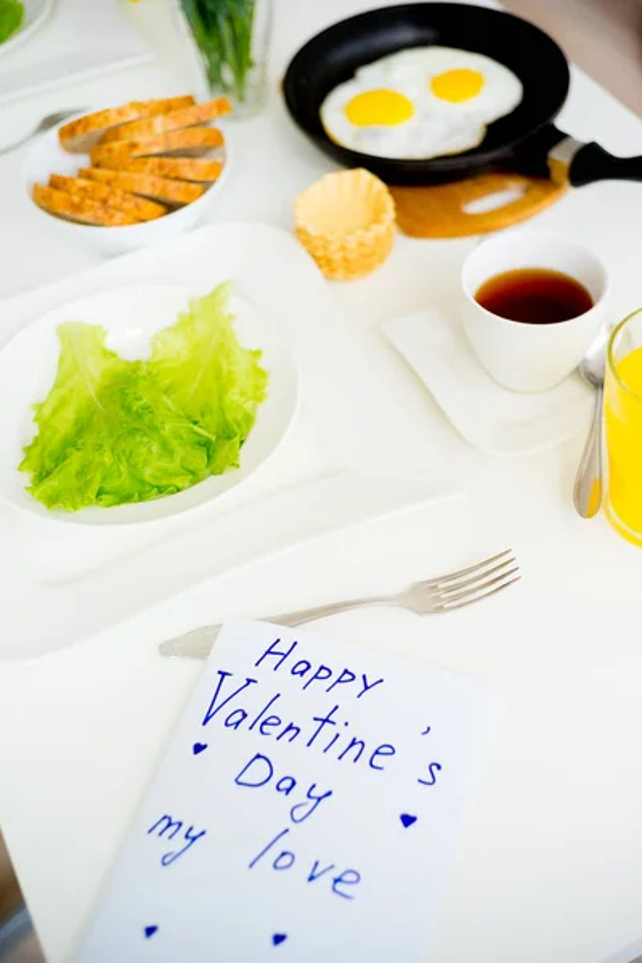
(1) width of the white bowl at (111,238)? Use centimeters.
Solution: About 11.7 cm.
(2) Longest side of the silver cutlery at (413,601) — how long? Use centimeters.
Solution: It comes to about 19.1 cm.
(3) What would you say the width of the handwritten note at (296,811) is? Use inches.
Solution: It measures about 6.6 in.
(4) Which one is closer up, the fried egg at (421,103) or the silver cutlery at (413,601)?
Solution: It looks like the silver cutlery is nearer.
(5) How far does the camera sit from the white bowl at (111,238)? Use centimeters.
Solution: I'd say 85.6 cm.
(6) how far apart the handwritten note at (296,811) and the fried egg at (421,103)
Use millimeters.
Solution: roughly 525 mm
